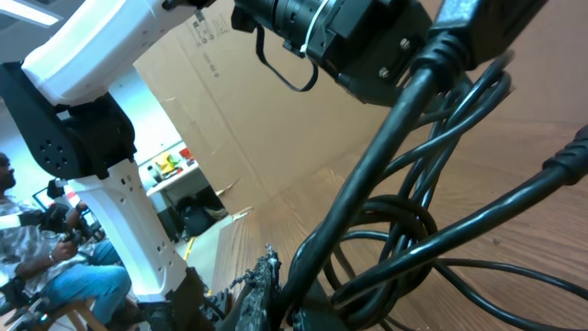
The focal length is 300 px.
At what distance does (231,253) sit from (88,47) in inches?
25.38

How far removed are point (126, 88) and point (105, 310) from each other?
273.4 cm

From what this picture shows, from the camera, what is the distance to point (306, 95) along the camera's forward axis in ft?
3.29

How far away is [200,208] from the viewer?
141.61 inches

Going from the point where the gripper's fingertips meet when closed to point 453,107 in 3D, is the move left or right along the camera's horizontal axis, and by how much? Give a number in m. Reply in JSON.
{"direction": "right", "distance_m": 0.102}

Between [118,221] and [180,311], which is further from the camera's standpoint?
[180,311]

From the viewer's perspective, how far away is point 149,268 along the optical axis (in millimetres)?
402

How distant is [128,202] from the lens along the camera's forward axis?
1.230ft

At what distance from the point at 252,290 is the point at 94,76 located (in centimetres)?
32.0

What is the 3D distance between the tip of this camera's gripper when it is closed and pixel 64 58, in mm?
328

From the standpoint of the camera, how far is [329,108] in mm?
1029

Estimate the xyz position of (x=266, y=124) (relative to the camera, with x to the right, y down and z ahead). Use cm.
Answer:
(-8.4, -13.4, 99.9)

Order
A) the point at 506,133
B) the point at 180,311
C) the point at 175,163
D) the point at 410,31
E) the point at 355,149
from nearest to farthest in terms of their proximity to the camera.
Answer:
1. the point at 410,31
2. the point at 180,311
3. the point at 506,133
4. the point at 355,149
5. the point at 175,163

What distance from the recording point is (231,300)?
62.0 cm

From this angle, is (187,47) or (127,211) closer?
(127,211)

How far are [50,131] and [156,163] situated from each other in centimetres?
367.8

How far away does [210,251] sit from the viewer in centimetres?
290.4

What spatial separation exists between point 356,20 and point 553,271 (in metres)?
0.38

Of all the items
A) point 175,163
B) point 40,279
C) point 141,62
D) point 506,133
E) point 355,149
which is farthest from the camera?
point 175,163

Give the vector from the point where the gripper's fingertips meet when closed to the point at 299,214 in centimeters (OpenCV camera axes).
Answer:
(2.2, 10.2, 72.3)

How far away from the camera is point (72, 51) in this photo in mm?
287

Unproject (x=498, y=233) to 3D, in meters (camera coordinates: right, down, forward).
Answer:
(0.300, 0.099, 0.429)

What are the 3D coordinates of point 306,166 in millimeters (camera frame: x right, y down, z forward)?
(51, 8, 1057)

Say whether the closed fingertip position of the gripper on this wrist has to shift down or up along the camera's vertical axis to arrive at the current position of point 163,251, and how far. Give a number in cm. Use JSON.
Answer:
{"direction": "down", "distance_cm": 8.7}

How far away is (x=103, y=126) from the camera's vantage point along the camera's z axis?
13.67 inches

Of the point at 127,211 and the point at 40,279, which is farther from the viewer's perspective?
the point at 40,279

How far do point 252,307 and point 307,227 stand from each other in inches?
26.90
